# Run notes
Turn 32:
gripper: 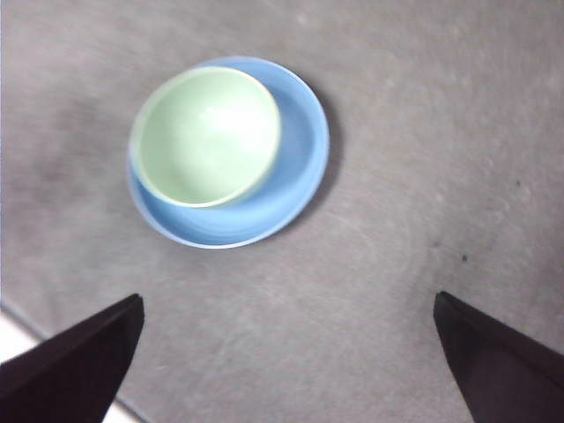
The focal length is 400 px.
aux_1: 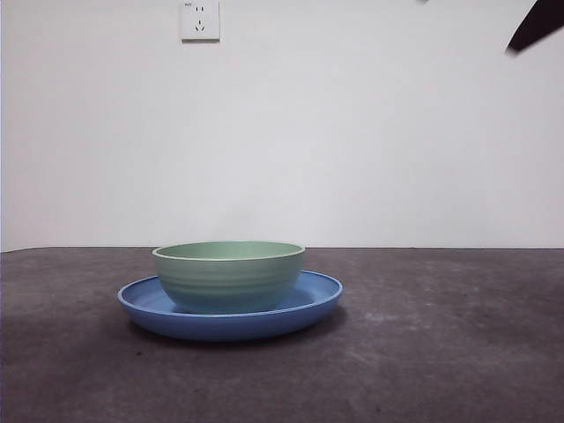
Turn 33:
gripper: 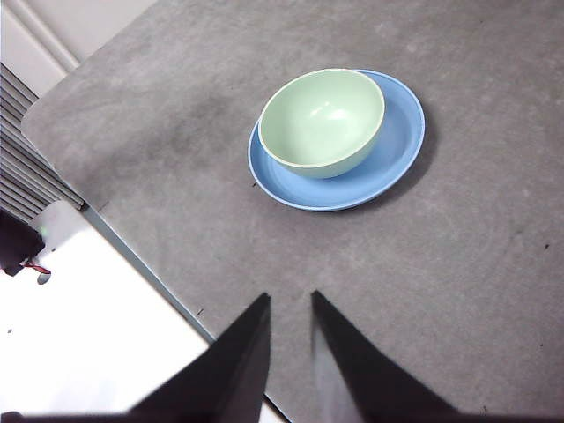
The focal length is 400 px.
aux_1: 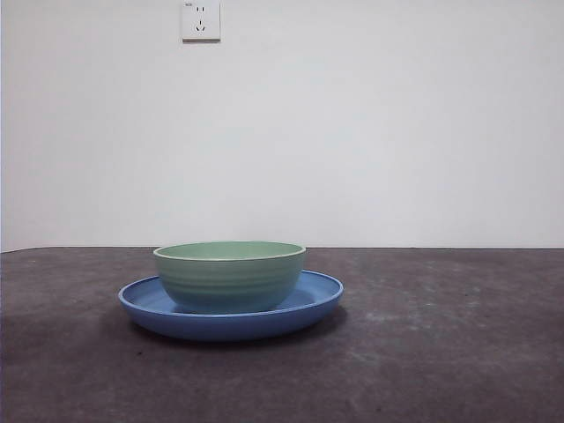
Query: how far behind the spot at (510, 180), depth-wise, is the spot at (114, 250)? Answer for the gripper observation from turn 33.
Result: 9.7 cm
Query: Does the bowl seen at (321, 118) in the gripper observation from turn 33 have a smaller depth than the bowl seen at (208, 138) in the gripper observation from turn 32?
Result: No
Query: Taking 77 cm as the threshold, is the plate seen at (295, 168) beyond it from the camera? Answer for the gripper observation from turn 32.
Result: No
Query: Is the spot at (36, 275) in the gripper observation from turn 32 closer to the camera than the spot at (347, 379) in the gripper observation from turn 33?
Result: No
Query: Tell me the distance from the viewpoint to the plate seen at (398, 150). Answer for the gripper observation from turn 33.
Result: 42.5 cm
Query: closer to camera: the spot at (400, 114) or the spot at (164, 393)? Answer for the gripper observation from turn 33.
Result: The spot at (164, 393)
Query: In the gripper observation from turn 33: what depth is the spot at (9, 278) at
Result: 50.3 cm
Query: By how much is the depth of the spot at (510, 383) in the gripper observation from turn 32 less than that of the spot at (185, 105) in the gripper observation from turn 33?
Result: 49.0 cm
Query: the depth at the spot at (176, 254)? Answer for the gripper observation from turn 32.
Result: 38.4 cm
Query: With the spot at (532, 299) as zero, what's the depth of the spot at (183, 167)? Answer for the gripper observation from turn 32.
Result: 7.8 cm
